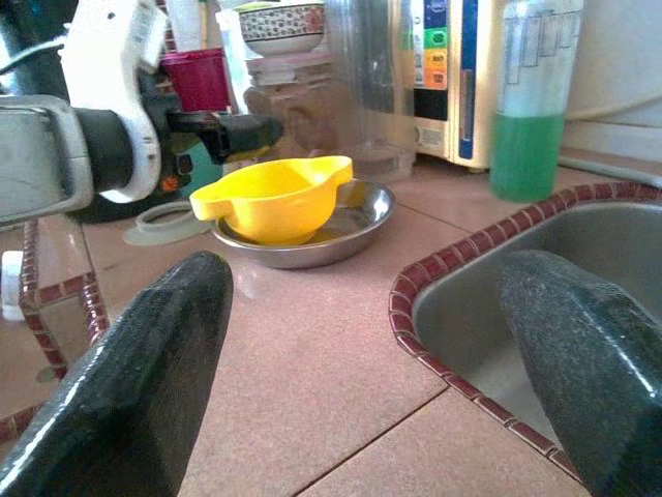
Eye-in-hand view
### Taking 1 metre as the threshold, is pixel [596, 139] beyond it from the camera? Reply YES or NO.
NO

### i need the depth for pixel [597, 366]
0.066 metres

### What's the z-distance of pixel [213, 310] from the camera?
0.087 metres

### Along the viewing direction, how far away is pixel [551, 113]?
0.354 metres

### When you look at this picture and think about how far things are from the camera, which would you say is nearer, pixel [123, 287] or pixel [98, 353]?
pixel [98, 353]

### How far is pixel [596, 139] away from pixel [98, 353]?
0.561 metres

### I want to know how far pixel [388, 404] is from the camera.
0.210 metres

### Length of the straight line joining pixel [551, 113] and pixel [597, 366]?
0.350 metres

